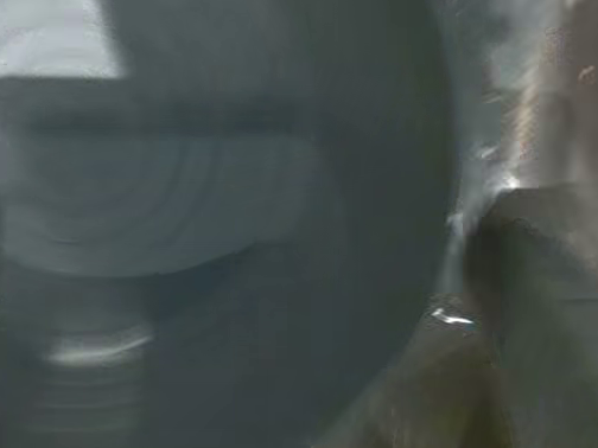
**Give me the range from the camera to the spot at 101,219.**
158mm from the camera.

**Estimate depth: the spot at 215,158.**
161mm, roughly.

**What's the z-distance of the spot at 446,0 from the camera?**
I'd estimate 159mm.

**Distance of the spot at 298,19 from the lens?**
155mm or so.

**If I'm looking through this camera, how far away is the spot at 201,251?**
163mm or so.

